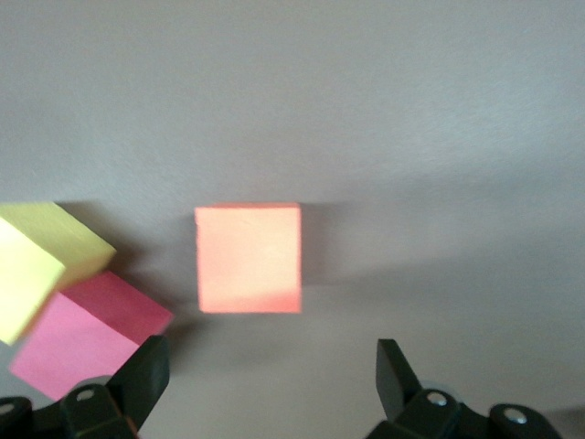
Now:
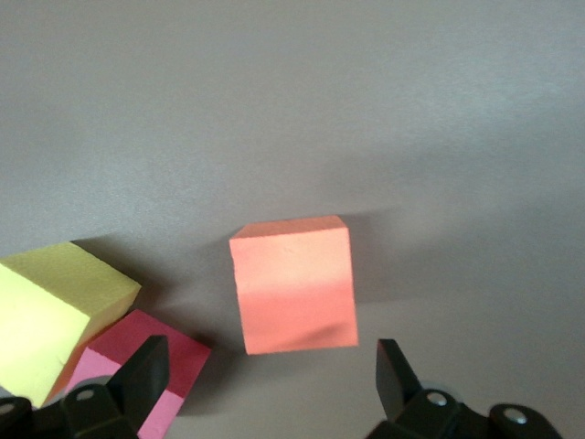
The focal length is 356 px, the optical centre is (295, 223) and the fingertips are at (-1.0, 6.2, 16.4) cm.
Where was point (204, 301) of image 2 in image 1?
[170, 268]
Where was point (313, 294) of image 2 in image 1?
[264, 263]
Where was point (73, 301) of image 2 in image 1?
[52, 251]
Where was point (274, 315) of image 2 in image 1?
[228, 280]
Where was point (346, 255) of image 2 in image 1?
[296, 231]
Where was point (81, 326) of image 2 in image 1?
[57, 273]
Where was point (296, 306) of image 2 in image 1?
[248, 273]
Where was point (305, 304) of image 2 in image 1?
[256, 271]
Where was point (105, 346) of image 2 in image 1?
[78, 296]
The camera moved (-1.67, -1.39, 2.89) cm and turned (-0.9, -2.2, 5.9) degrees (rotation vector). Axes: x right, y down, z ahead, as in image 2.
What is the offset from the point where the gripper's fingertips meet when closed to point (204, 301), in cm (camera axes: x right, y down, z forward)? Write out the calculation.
In image 1: (170, 268)
Lens distortion: small
With the camera's turn undone = (170, 268) rotated by (0.9, 2.2, -5.9) degrees = (190, 274)
Parallax in y = 274 - 301 = -27 px
Pixels from centre = 274 - 223 = 51 px
Depth = (focal length · move down - pixels from centre · move ahead) / parallax = (356 · (-1.39) - 51 · 2.89) / (-27) = (-494.84 - 147.39) / (-27) = -642.23 / (-27) = 23.8 cm
Right of the camera = (x - centre x) · depth / focal length = (204 - 295) · 23.8 / 356 = -6.1 cm
Down from the camera = (y - centre y) · depth / focal length = (301 - 223) · 23.8 / 356 = 5.2 cm
From the fingertips = (right, down, depth) - fingertips = (-6.1, 5.2, 23.8) - (-1.0, 6.2, 16.4) = (-5.1, -1.0, 7.4) cm
Is that point where the fingertips would close? no
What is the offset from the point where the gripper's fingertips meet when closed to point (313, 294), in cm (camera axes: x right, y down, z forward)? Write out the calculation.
In image 1: (264, 263)
Lens distortion: small
With the camera's turn undone = (264, 263) rotated by (0.9, 2.2, -5.9) degrees = (282, 260)
Parallax in y = 260 - 294 = -34 px
Pixels from centre = 260 - 223 = 37 px
Depth = (focal length · move down - pixels from centre · move ahead) / parallax = (356 · (-1.39) - 37 · 2.89) / (-34) = (-494.84 - 106.93) / (-34) = -601.77 / (-34) = 17.7 cm
Right of the camera = (x - centre x) · depth / focal length = (313 - 295) · 17.7 / 356 = 0.9 cm
Down from the camera = (y - centre y) · depth / focal length = (294 - 223) · 17.7 / 356 = 3.5 cm
From the fingertips = (right, down, depth) - fingertips = (0.9, 3.5, 17.7) - (-1.0, 6.2, 16.4) = (1.9, -2.7, 1.3) cm
Is that point where the fingertips would close? no
